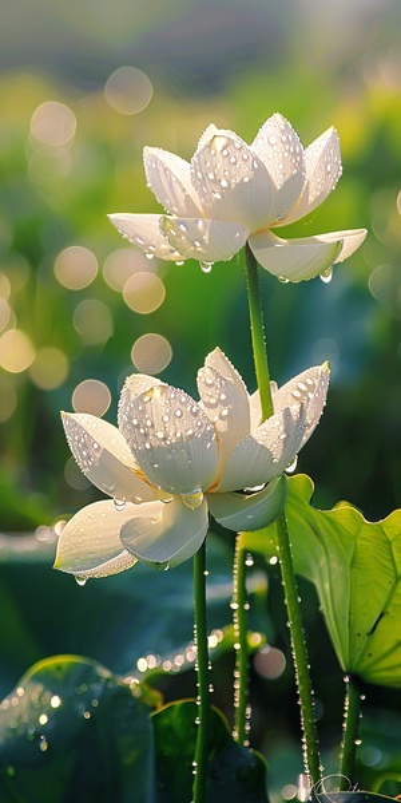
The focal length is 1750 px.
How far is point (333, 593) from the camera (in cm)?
124.7
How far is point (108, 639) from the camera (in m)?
1.523
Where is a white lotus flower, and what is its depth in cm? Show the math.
Position in the image: (183, 466)
Edge pixels: (58, 546), (328, 380)
Size in pixels = √((328 - 58)² + (546 - 380)²) = 317 px
True size ≈ 20.0 cm
Depth = focal length · true size / size in pixels = 1750 · 20.0 / 317 = 110.4 cm
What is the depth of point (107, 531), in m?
1.128
